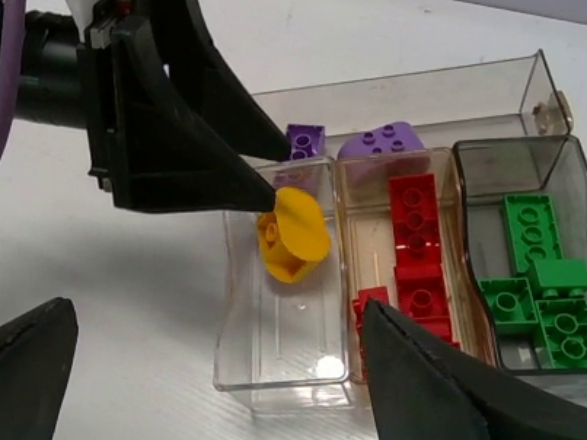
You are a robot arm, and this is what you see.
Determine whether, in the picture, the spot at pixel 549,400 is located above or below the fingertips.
below
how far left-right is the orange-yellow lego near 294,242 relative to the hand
4.1 cm to the right
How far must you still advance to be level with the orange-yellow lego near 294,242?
17.1 cm
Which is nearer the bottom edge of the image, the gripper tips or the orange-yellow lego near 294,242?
the gripper tips
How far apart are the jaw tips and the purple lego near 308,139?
33.9 cm
